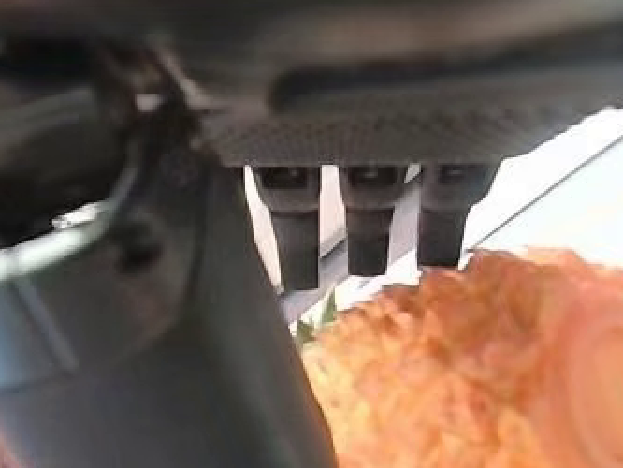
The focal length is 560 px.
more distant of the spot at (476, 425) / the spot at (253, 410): The spot at (476, 425)
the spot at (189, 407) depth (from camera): 2.4 inches
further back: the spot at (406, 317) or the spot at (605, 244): The spot at (605, 244)
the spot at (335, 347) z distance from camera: 5.0 inches
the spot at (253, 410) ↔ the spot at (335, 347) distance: 2.4 inches
